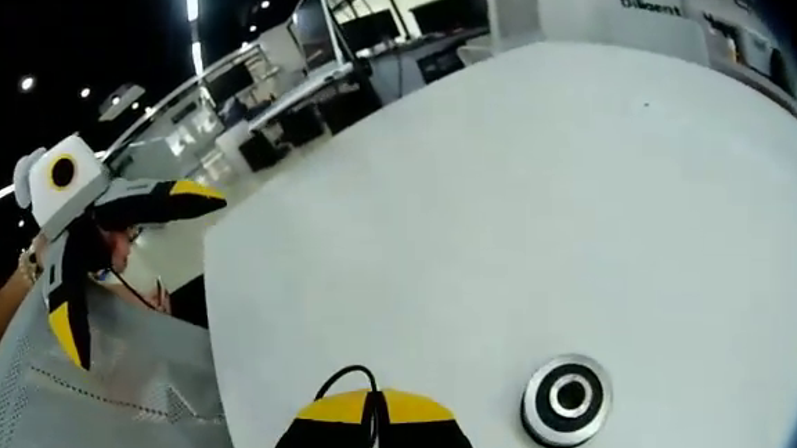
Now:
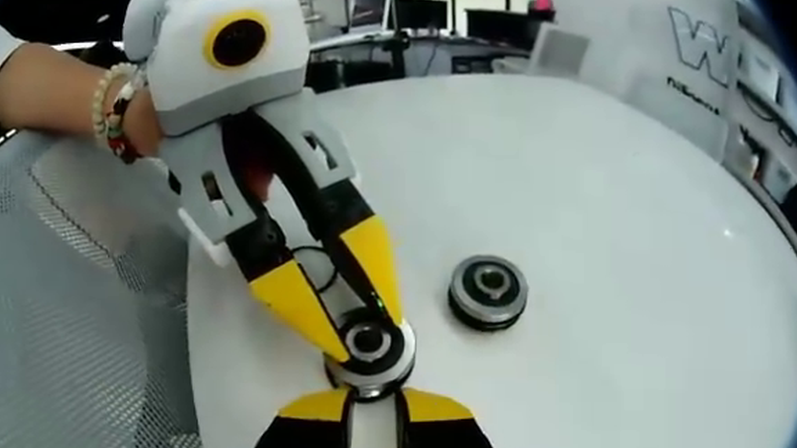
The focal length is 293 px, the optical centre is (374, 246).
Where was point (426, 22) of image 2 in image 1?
[379, 37]
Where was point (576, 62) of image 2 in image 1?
[534, 20]
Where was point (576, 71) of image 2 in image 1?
[538, 29]
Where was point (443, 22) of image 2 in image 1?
[394, 31]
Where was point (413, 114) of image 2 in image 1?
[405, 152]
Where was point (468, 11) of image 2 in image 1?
[412, 11]
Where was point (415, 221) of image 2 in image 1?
[457, 317]
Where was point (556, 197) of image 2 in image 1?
[601, 210]
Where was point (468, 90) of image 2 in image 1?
[450, 98]
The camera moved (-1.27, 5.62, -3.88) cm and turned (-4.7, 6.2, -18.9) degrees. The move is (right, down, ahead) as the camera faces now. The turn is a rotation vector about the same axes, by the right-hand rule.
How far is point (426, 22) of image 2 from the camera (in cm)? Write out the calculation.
In image 1: (379, 37)
Lens distortion: too large to triangulate
Depth ≈ 211.6 cm
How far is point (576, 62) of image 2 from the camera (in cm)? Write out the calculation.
In image 1: (534, 20)
Lens distortion: too large to triangulate
Depth ≈ 116.7 cm
